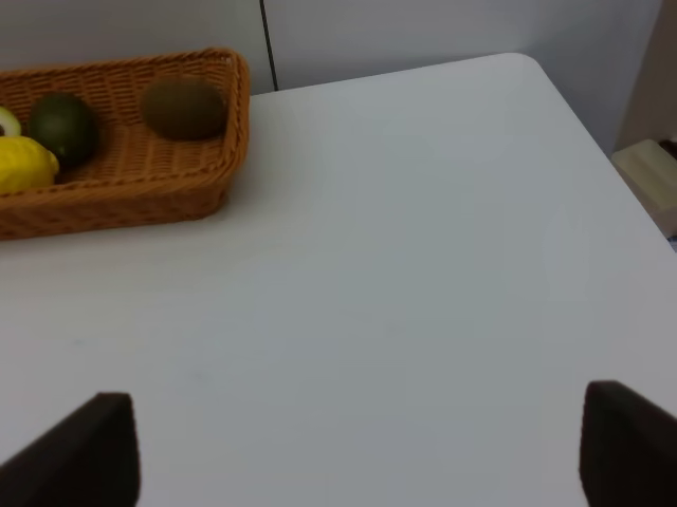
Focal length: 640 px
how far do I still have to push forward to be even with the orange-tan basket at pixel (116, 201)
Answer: around 381 mm
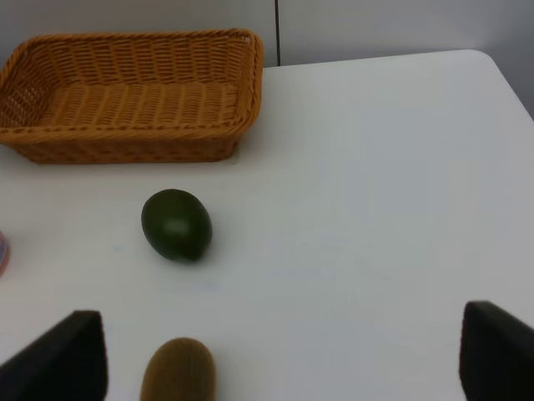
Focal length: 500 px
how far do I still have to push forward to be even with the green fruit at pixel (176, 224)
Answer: around 292 mm
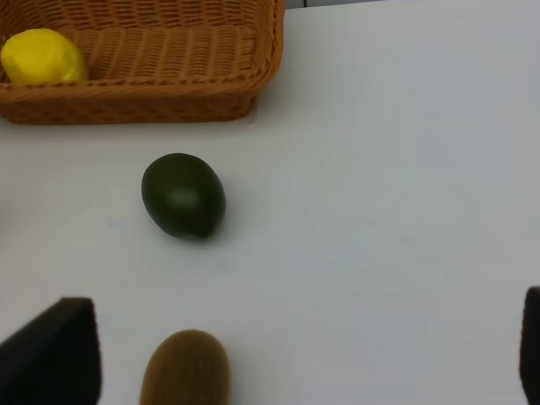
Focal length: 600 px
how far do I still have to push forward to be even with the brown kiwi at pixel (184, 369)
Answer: around 180 mm
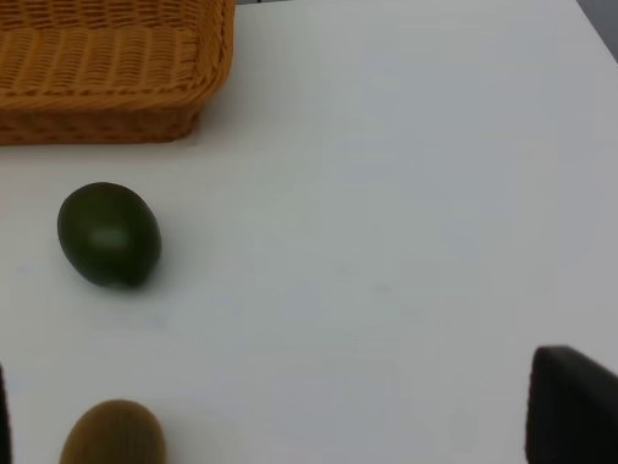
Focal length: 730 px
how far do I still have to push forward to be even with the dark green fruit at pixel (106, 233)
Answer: around 292 mm
